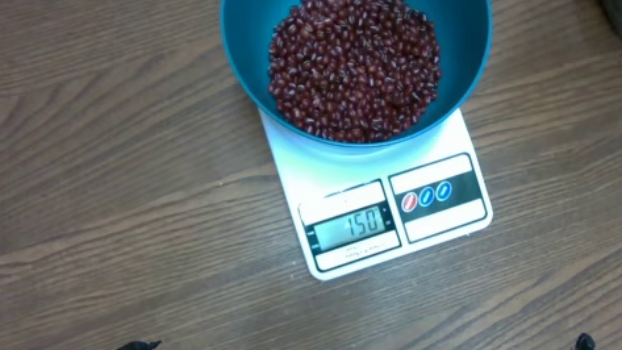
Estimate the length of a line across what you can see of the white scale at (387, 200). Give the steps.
Physical size ≈ 15.3 cm
Edge pixels: (287, 197), (472, 141)
Size in the image = √((472 − 287)² + (197 − 141)²) = 193 px
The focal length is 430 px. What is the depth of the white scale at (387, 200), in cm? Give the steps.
Depth = focal length × physical size ÷ size in the image = 430 × 15.3 ÷ 193 = 34.1 cm
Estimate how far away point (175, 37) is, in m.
0.360
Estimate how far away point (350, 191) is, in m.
0.334
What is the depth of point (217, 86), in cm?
35.8
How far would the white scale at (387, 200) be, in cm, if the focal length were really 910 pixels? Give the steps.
Depth = focal length × physical size ÷ size in the image = 910 × 15.3 ÷ 193 = 72.1 cm
